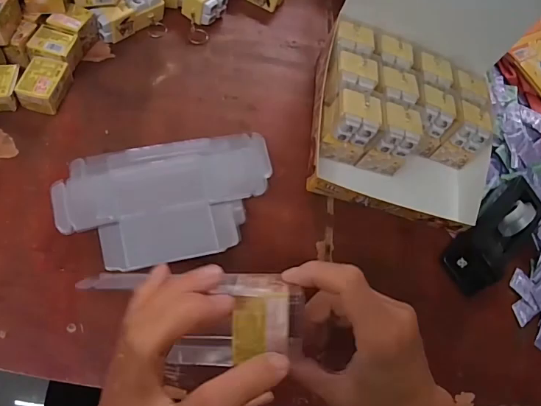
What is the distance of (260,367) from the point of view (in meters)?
0.206

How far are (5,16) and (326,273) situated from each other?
0.409 meters

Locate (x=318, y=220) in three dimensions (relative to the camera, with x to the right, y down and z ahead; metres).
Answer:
(0.051, 0.018, 0.487)

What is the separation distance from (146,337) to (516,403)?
0.507m

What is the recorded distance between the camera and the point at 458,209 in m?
0.539

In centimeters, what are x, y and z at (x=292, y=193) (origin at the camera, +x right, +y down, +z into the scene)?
(2.4, -1.1, 48.8)

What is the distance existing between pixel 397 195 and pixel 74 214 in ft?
1.143

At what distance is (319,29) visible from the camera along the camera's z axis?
0.597 metres

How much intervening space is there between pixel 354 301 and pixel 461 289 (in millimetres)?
298

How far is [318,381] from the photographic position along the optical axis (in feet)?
0.903

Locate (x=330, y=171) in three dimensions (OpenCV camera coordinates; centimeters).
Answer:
(6.7, -3.6, 50.2)

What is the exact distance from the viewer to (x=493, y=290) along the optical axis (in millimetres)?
513

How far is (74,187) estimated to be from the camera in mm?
396

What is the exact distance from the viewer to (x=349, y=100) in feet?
1.478

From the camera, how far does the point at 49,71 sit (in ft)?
1.411

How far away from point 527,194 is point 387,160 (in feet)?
0.612

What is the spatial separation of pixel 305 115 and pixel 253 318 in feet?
1.073

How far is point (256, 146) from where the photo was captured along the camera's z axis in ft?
1.554
